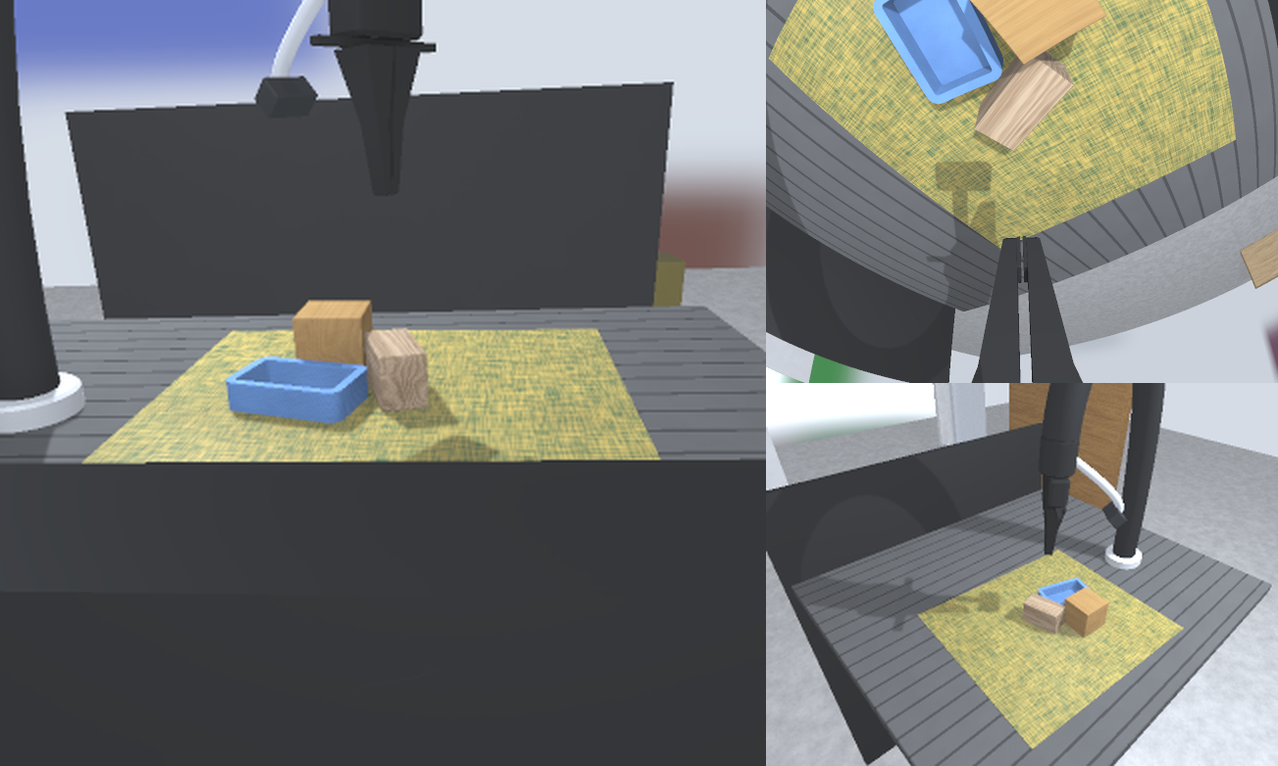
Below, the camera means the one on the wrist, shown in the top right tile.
Given pixel 881,180 and the cube at pixel 1035,3, return the one closer to the camera.

the cube at pixel 1035,3

distance pixel 780,202 and the block at pixel 1022,99
Give it in metres.

approx. 0.439 m

Measure the straight-line distance from the tray at pixel 940,32 to the cube at pixel 1035,3. Give it in metres.

approx. 0.097 m

depth of pixel 883,221 relative to pixel 916,96, how much more
Give it in metres.

approx. 0.134 m

Distance from camera to pixel 1018,96: does it exceed 0.3 m? Return a boolean.

false

